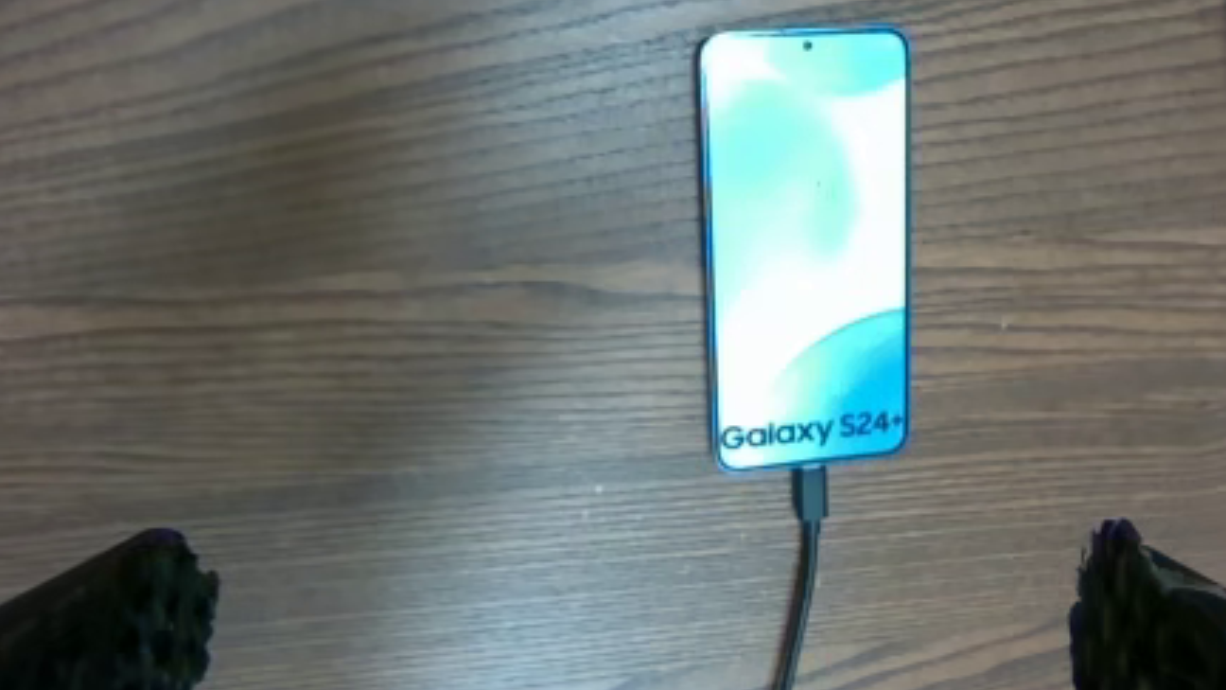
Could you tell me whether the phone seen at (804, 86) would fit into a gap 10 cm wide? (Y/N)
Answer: Y.
